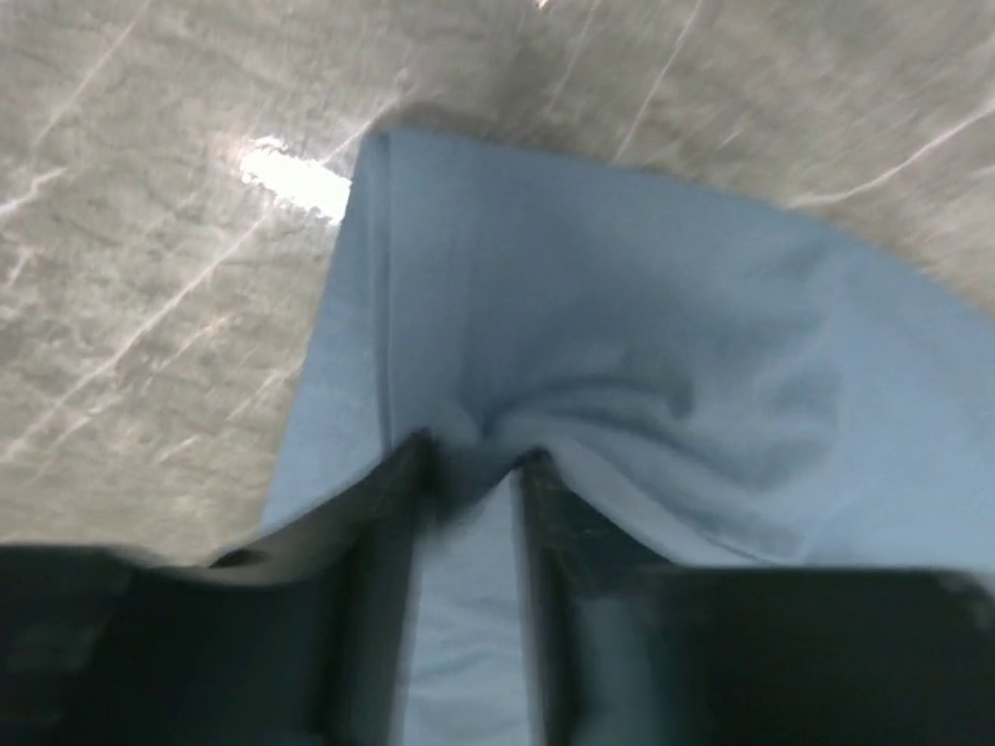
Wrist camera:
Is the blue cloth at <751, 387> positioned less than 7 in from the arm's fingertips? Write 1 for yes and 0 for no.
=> 1
